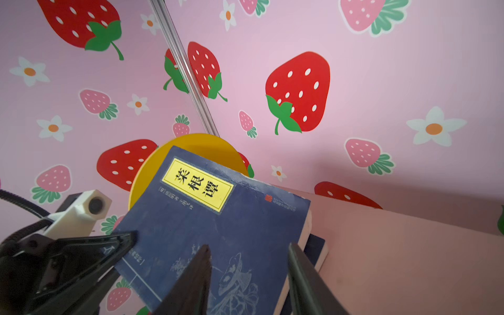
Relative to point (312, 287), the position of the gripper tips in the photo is higher.
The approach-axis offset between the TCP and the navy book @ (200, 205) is 8.2 cm.
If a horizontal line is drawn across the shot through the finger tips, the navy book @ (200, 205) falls above it.
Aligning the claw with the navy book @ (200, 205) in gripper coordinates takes 4.9 cm left and 4.1 cm down.
